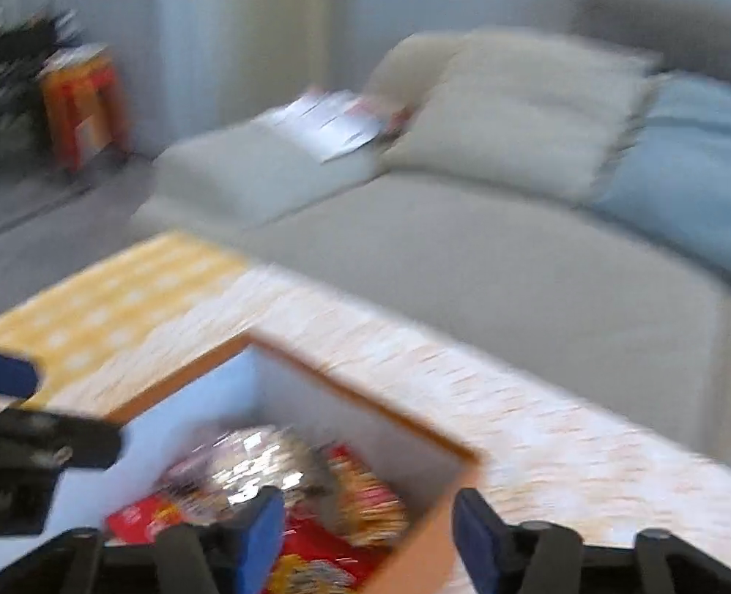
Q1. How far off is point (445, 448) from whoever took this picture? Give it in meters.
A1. Point (445, 448) sits about 0.344 m away.

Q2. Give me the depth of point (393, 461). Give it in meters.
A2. That's 0.384 m.

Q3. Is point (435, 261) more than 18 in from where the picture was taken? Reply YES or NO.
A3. YES

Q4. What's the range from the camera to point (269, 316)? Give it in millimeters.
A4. I'd say 657 mm.

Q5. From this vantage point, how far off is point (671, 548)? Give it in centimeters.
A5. 7.6 cm.

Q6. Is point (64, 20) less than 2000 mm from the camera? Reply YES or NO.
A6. NO

